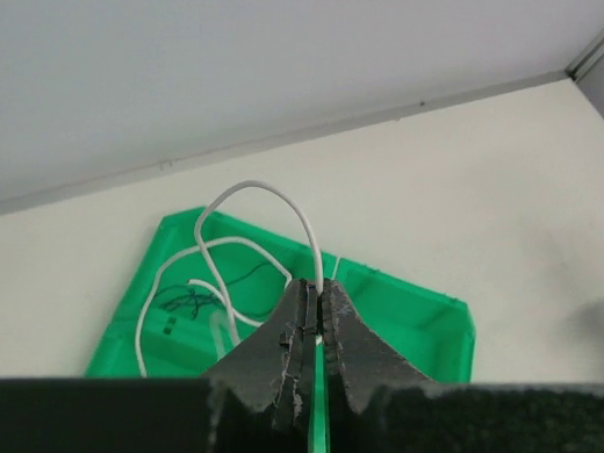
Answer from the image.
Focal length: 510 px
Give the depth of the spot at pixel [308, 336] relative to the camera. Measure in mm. 100
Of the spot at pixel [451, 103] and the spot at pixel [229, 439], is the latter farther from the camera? No.
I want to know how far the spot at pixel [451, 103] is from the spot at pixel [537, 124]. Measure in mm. 154
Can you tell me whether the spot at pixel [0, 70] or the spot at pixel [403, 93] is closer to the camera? spot at pixel [0, 70]
